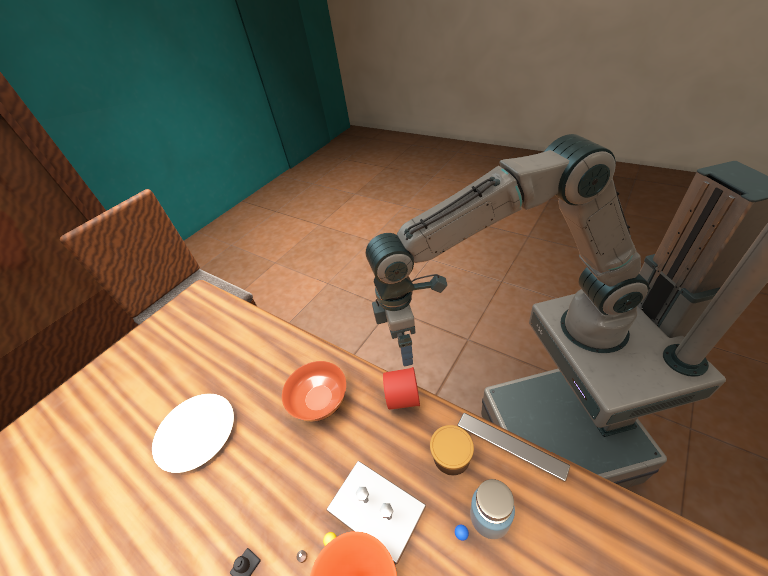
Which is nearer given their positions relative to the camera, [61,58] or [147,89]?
[61,58]

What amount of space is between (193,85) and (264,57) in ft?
2.34

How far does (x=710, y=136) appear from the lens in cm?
267.2

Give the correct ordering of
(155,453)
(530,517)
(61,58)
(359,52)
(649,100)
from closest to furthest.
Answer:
(530,517) → (155,453) → (61,58) → (649,100) → (359,52)

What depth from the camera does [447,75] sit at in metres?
3.41

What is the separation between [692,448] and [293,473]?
5.290ft

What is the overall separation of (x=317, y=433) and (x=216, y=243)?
2475 mm

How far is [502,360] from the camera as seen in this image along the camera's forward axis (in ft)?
6.26

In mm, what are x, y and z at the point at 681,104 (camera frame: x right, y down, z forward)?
(2116, -1305, 2645)

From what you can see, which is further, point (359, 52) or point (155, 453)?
point (359, 52)

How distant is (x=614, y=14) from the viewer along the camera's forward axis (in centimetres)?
253.3

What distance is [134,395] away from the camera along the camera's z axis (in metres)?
1.09

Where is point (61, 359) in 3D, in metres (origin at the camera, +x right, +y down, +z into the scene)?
(-1.843, 0.409, 2.125)

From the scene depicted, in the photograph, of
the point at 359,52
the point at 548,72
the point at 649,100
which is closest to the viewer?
the point at 649,100

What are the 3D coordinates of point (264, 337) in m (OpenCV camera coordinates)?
(-0.381, 0.158, 1.184)

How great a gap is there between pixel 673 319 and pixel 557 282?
1.35 metres

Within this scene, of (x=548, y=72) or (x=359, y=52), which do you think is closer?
(x=548, y=72)

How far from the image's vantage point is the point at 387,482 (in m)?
0.82

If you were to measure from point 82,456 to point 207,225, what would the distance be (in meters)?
2.54

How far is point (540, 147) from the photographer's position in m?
3.37

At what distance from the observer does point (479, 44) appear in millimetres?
3102

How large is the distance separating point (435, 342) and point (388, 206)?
142.5 centimetres

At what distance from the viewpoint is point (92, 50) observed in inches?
87.57
